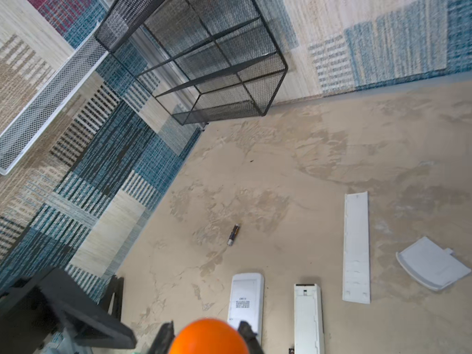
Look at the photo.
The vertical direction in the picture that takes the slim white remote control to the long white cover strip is up.
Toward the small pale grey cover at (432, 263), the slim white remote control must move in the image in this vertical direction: up.
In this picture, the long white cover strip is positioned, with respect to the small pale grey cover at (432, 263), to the left.
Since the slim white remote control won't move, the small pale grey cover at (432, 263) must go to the left in the image to meet it.
